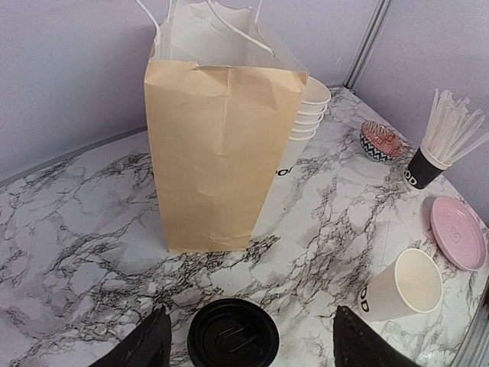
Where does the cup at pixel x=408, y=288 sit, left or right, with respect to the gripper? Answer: Right, as far as I can tell.
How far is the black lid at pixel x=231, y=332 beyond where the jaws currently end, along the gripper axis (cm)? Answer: 9.4 cm from the fingertips.
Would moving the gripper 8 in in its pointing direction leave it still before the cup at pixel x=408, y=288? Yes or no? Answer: no
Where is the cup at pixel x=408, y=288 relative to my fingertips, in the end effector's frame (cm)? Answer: Using the gripper's own axes, the move from the fingertips to the cup at pixel x=408, y=288 is 22.7 cm to the right, 17.0 cm down and 15.5 cm forward.
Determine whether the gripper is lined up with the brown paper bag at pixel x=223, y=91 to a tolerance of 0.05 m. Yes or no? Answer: no
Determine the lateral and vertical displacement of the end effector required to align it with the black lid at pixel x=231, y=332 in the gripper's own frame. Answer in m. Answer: Move 0.020 m to the left and 0.151 m down.
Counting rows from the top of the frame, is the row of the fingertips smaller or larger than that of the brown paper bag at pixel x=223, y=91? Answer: The row number is larger for the fingertips.
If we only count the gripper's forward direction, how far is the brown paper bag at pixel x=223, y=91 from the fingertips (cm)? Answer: Looks like 11.4 cm.
